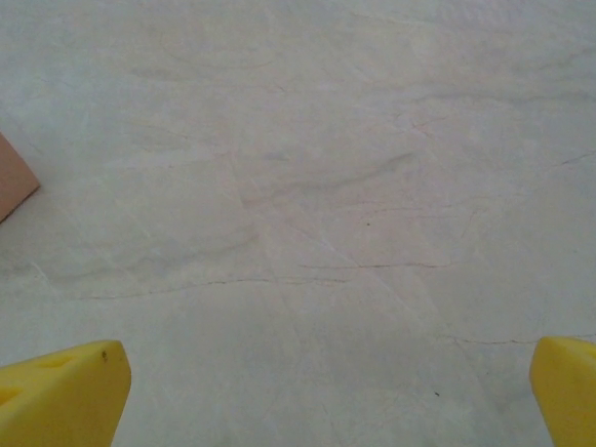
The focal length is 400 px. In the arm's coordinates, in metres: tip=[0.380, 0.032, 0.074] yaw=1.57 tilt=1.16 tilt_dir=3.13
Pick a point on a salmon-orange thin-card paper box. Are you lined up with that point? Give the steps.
Salmon-orange thin-card paper box: at (18, 181)
Where the gripper would land, going straight down: (327, 422)
Offset right in the image ≈ -0.151 m
Offset up in the image ≈ 0.105 m
Image right, in the arm's axes = (cos(yaw), sin(yaw)) = (cos(1.57), sin(1.57)) = (0.001, 1.000)
Image up, in the arm's axes = (-sin(yaw), cos(yaw)) = (-1.000, 0.001)
Move = offset right * image right + offset up * image up = -0.151 * (0.001, 1.000) + 0.105 * (-1.000, 0.001) = (-0.105, -0.151) m
Goal = tip + move = (0.380, 0.032) + (-0.105, -0.151) = (0.275, -0.119) m
Distance to move = sqrt((-0.105)^2 + (-0.151)^2) = 0.184 m
Lined up (within 0.02 m)? 0.184 >= 0.02, so no
